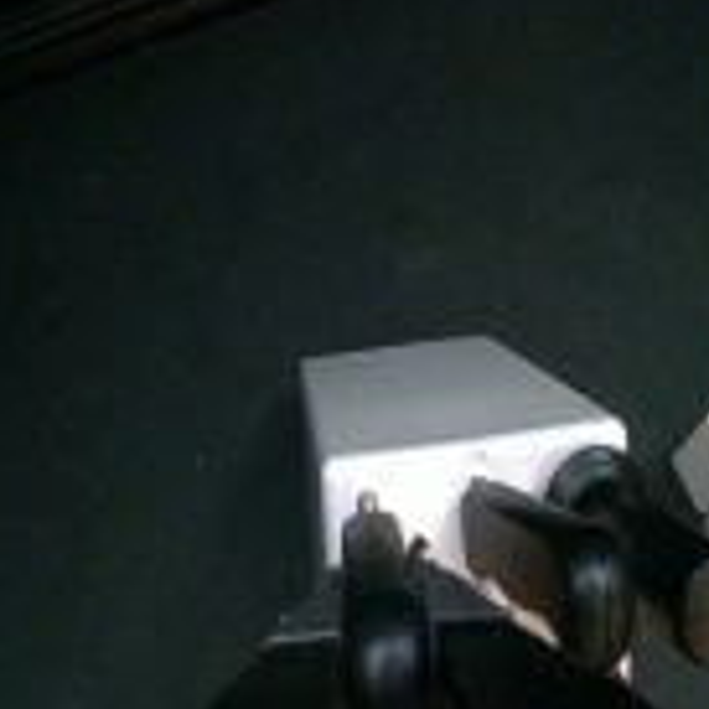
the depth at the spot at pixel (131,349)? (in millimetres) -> 357 mm
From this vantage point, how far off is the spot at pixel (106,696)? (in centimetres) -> 31.0 cm
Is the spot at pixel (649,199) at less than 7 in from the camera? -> No
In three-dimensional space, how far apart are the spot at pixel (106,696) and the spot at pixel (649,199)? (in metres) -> 0.282 m
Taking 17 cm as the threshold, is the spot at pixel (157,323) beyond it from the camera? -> Yes
